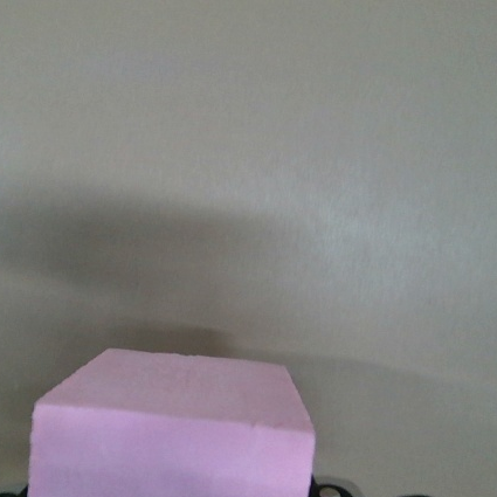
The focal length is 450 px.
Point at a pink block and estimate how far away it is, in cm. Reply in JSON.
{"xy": [168, 456], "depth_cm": 10.3}
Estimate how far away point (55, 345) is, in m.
0.212
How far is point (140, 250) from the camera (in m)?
0.205
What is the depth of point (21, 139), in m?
0.202
